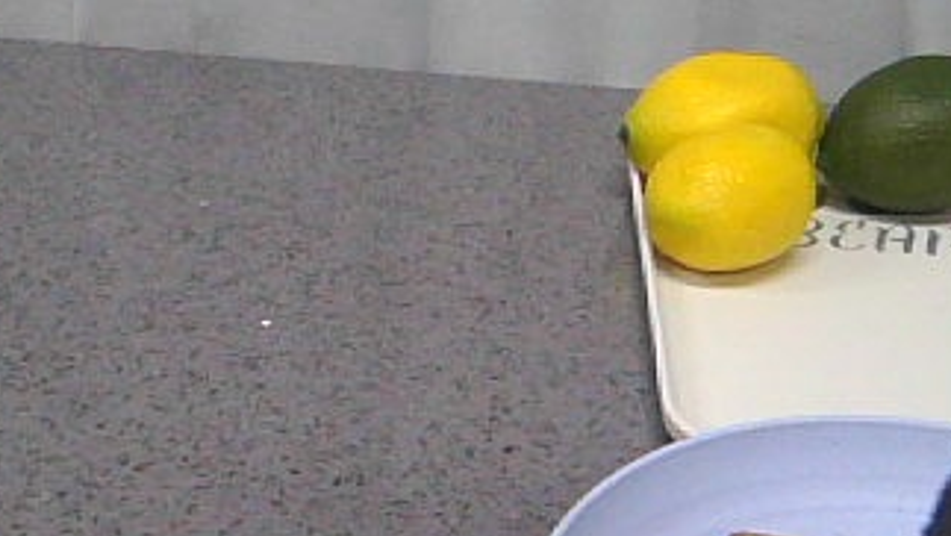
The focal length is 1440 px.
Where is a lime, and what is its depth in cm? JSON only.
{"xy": [923, 136], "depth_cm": 60.1}
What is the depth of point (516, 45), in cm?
75.8
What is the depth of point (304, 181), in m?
0.630
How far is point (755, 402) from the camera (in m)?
0.493
